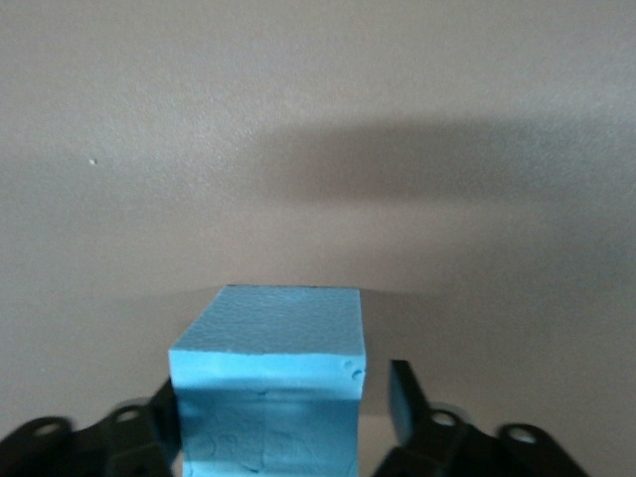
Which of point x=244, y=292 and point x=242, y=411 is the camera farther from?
point x=244, y=292
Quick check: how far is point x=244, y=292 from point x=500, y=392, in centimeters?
12.0 centimetres
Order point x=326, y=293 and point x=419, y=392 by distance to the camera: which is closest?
point x=419, y=392
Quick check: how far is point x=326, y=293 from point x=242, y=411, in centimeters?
5.8 centimetres
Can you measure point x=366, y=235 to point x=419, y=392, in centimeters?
6.2 centimetres
